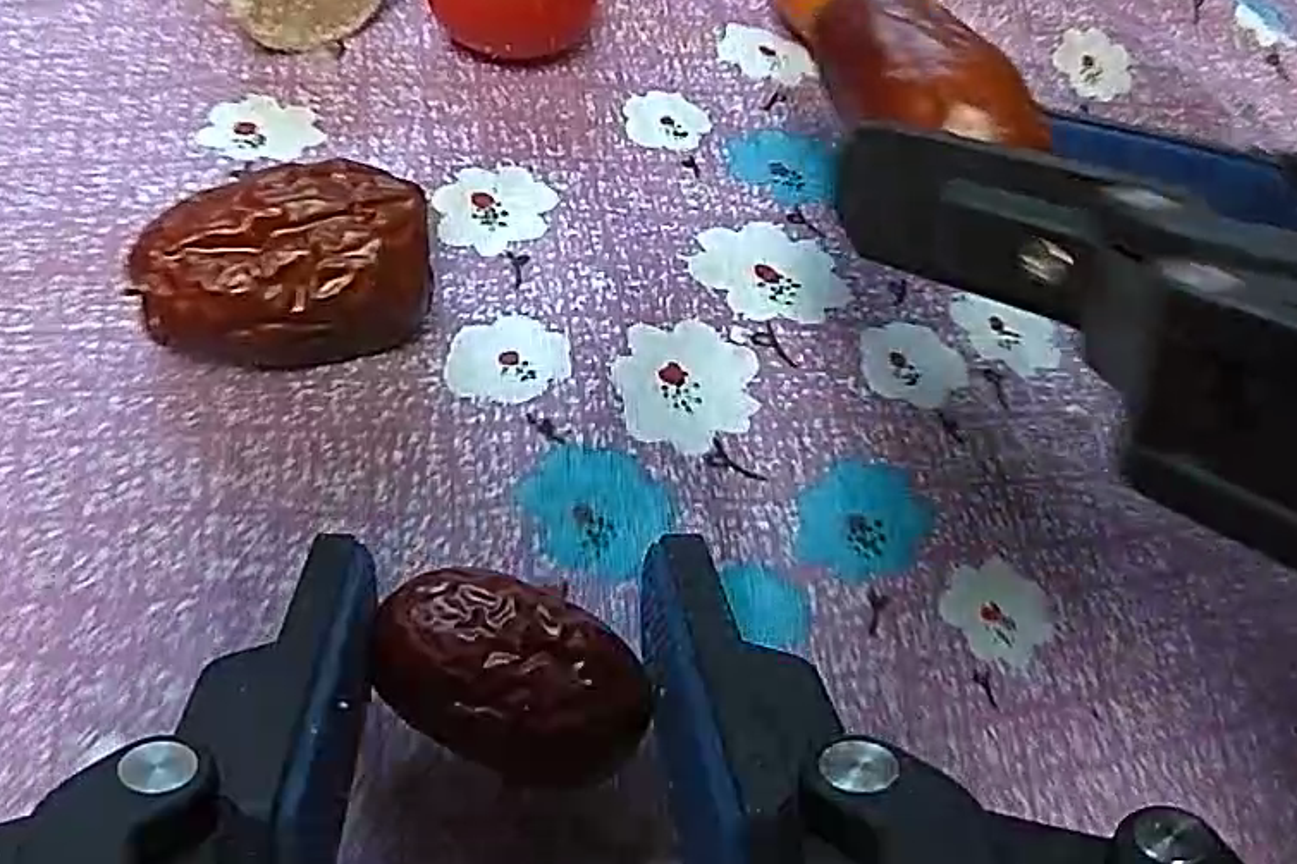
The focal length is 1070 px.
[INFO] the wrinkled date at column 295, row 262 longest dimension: 42 mm
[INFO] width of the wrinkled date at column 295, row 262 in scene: 28 mm
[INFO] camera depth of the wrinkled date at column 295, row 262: 142 mm
